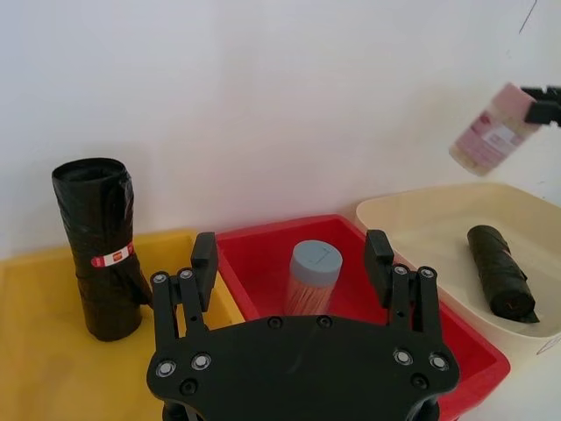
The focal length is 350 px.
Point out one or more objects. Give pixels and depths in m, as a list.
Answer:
- roll [101,246]: 0.282 m

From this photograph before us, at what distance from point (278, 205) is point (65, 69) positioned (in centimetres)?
25.0

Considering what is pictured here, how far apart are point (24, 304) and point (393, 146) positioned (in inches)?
18.01

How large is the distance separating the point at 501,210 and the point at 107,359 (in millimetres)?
710

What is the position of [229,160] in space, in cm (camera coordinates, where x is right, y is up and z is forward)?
(-5.2, 5.2, 35.3)

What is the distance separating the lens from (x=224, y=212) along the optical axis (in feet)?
1.282

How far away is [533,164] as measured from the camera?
0.648m

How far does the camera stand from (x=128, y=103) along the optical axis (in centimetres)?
28.1

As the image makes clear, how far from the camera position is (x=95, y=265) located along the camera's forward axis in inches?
11.42

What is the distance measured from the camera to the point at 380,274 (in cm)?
15.7

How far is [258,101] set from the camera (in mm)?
339

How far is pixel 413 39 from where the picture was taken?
1.303ft

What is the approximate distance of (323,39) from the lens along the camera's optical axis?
344mm

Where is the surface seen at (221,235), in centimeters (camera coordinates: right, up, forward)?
(-6.7, -2.7, 39.5)

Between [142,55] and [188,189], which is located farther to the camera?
[188,189]

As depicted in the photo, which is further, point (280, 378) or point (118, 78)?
point (118, 78)

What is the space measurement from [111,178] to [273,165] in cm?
17.3

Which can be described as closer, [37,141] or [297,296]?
[37,141]
